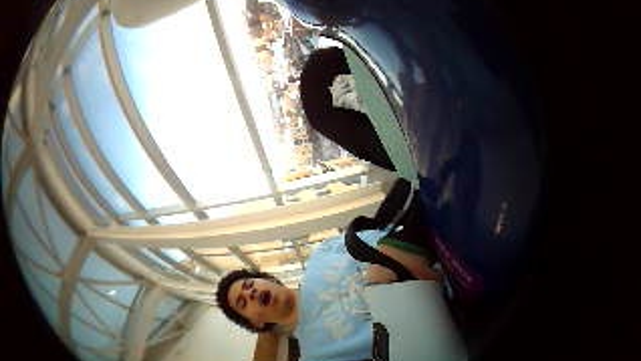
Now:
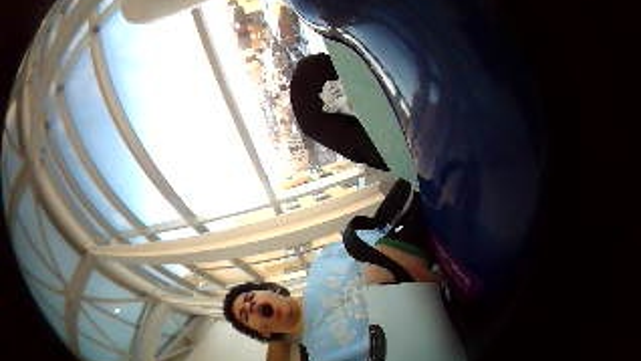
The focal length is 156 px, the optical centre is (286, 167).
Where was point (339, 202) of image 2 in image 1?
[339, 198]
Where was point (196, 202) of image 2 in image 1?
[196, 188]
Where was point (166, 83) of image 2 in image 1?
[174, 68]
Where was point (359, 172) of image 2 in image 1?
[362, 170]
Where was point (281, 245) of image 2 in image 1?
[279, 236]
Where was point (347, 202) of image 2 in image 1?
[348, 199]
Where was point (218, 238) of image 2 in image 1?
[217, 226]
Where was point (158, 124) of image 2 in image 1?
[164, 108]
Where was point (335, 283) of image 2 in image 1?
[333, 277]
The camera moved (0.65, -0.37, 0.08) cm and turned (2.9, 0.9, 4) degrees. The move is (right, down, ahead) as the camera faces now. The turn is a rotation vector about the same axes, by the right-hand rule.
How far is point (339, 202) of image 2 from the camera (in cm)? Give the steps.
Match in image 1: (339, 198)
Lens distortion: small
With the camera's turn undone = (339, 198) rotated by (-2.9, -0.9, -4) degrees = (339, 202)
Disparity in x = 339 - 339 = 0 px, too small to triangulate
Depth ~ 150.6 cm
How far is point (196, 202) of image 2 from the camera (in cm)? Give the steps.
Match in image 1: (196, 188)
Lens distortion: too large to triangulate
Depth ~ 176.4 cm
